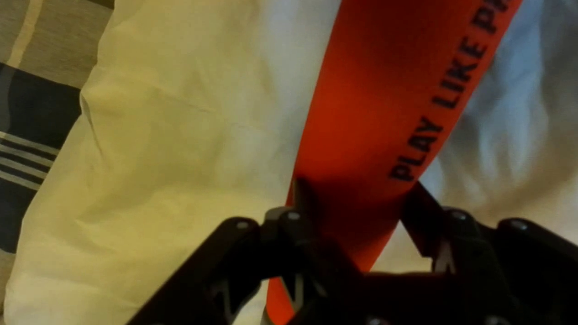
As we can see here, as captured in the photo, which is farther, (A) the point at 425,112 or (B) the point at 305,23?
(B) the point at 305,23

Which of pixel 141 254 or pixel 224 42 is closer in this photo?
pixel 224 42

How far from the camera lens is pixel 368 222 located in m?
0.155

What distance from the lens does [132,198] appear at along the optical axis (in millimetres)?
269

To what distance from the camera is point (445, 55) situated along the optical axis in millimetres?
113

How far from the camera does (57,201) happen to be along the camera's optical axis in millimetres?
272

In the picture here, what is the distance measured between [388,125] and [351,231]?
0.056 m

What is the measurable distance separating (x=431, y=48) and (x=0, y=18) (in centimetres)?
34.4

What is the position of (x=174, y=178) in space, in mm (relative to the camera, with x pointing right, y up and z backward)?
(-91, -12, -265)

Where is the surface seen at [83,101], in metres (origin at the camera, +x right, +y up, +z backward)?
(-0.163, 0.049, -0.267)

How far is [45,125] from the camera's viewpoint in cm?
28.7

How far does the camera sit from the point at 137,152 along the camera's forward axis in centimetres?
26.5

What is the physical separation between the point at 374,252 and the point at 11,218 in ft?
1.010

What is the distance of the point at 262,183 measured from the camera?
0.257 m

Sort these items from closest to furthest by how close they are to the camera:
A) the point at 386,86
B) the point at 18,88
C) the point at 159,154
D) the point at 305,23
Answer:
the point at 386,86, the point at 305,23, the point at 159,154, the point at 18,88

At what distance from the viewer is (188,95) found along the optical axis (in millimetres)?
257

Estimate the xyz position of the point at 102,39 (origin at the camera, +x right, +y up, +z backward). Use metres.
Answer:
(-0.142, 0.094, -0.257)

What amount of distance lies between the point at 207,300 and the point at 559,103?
0.822 ft

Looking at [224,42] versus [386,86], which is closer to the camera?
[386,86]

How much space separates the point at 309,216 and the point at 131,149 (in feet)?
0.629

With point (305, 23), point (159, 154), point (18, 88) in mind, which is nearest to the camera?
point (305, 23)

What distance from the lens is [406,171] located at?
0.139 m

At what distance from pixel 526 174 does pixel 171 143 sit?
10.09 inches
